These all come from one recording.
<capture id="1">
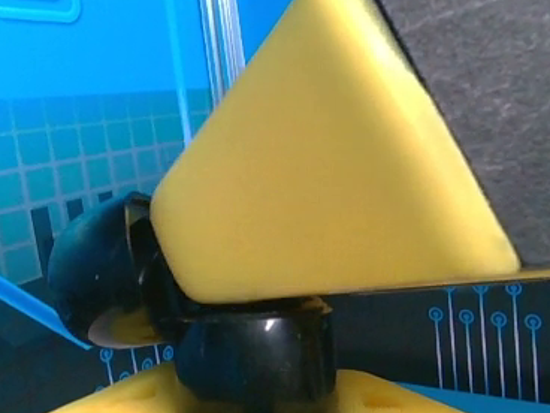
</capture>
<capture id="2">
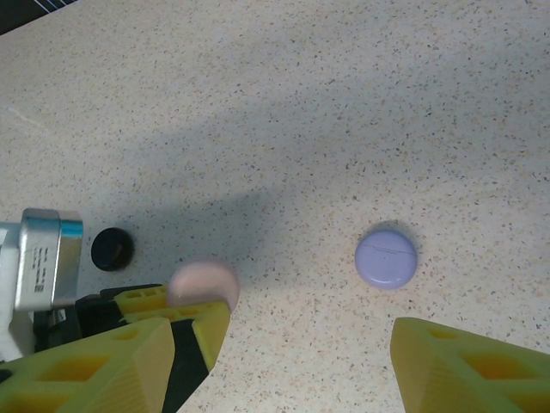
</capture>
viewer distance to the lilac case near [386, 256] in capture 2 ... 0.269 metres
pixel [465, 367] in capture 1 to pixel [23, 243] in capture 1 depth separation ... 0.174 metres
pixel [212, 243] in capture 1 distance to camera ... 0.068 metres
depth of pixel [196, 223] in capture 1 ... 0.068 metres
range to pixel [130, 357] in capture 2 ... 0.070 metres
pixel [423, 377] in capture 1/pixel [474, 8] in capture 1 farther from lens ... pixel [423, 377] in capture 1
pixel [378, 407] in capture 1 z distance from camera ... 0.076 metres
